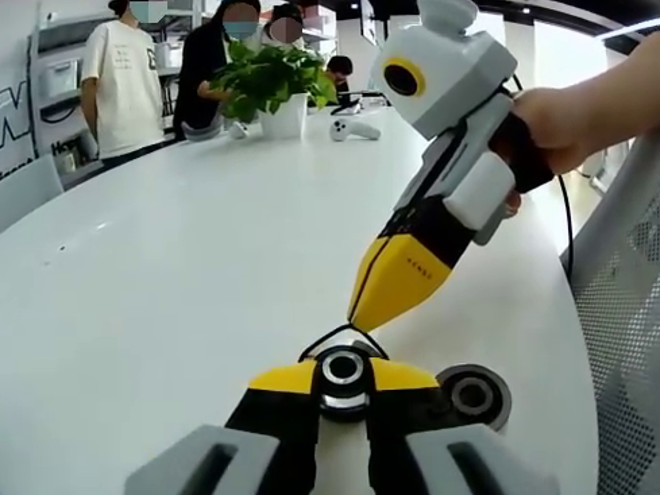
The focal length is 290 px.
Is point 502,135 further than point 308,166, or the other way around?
point 308,166

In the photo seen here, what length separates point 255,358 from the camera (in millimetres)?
155

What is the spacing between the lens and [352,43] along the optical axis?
175.39 inches

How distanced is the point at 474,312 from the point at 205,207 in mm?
341

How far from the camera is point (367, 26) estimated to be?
152.9cm

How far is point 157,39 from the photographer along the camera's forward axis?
180.9 cm

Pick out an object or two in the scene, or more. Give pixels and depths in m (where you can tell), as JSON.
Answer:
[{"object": "wheel", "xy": [342, 370], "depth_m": 0.123}, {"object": "matt black rubber ring", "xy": [327, 344]}]

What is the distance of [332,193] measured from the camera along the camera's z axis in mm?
367

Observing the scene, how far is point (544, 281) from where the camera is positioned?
18.4 cm

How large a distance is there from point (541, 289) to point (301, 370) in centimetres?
19.1

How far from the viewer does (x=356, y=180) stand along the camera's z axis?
40.8cm

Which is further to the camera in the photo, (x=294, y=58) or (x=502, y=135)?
(x=294, y=58)

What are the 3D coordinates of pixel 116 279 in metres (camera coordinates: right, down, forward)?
(-0.212, 0.034, 0.224)

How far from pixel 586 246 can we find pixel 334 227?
254 millimetres

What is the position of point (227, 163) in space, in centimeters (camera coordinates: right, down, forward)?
(-21.9, -17.3, 55.8)

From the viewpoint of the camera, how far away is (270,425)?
0.215ft

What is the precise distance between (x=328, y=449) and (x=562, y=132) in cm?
21.7

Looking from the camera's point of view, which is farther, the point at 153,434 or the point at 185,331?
the point at 185,331
